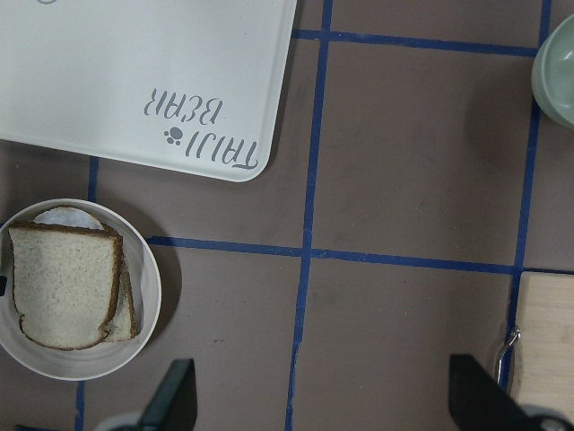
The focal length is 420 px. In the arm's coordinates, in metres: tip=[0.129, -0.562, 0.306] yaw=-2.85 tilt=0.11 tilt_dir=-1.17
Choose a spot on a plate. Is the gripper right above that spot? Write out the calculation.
Plate: pixel (92, 363)
Spot straight below the gripper: (304, 267)
Gap right in the image ≈ -0.241 m
Gap up in the image ≈ -0.102 m
Image right, in the arm's axes = (cos(yaw), sin(yaw)) = (cos(-2.85), sin(-2.85)) = (-0.958, -0.287)
Image up, in the arm's axes = (-sin(yaw), cos(yaw)) = (0.287, -0.958)
Move = gap right × image right + gap up × image up = -0.241 × (-0.958, -0.287) + (-0.102) × (0.287, -0.958) = (0.202, 0.167) m
New position = tip + move = (0.129, -0.562) + (0.202, 0.167) = (0.331, -0.395) m
Length of the move = √(0.202² + 0.167²) = 0.262 m
Lined up (within 0.02 m)? 0.262 ≥ 0.02, so no
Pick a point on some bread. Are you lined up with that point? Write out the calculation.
Bread: pixel (66, 267)
Spot straight below the gripper: (304, 267)
Gap right in the image ≈ -0.247 m
Gap up in the image ≈ 0.012 m
Image right, in the arm's axes = (cos(yaw), sin(yaw)) = (cos(-2.85), sin(-2.85)) = (-0.958, -0.287)
Image up, in the arm's axes = (-sin(yaw), cos(yaw)) = (0.287, -0.958)
Move = gap right × image right + gap up × image up = -0.247 × (-0.958, -0.287) + 0.012 × (0.287, -0.958) = (0.240, 0.059) m
New position = tip + move = (0.129, -0.562) + (0.240, 0.059) = (0.369, -0.503) m
Length of the move = √(0.240² + 0.059²) = 0.247 m
Lined up (within 0.02 m)? 0.247 ≥ 0.02, so no
